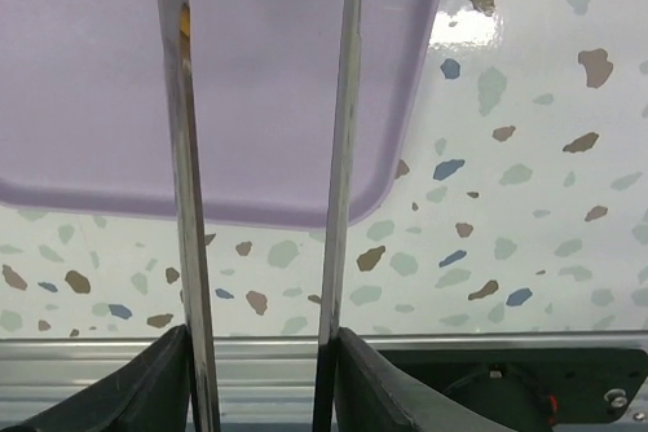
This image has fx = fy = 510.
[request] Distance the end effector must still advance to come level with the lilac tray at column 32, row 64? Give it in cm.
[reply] about 13.6 cm
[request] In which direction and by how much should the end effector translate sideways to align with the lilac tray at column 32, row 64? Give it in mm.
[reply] left: 103 mm
